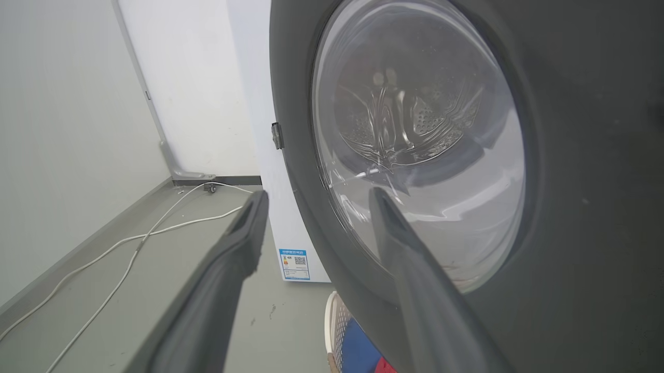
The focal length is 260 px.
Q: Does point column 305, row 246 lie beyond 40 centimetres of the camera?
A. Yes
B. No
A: A.
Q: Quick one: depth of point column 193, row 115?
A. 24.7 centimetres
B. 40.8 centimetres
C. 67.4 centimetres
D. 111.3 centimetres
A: D.
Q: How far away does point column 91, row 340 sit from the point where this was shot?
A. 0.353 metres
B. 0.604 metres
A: B.
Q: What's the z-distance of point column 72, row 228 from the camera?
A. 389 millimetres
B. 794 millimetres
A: B.
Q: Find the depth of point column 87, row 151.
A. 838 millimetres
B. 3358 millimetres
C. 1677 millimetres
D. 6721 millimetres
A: A.
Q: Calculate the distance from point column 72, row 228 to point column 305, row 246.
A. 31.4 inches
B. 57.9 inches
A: A.
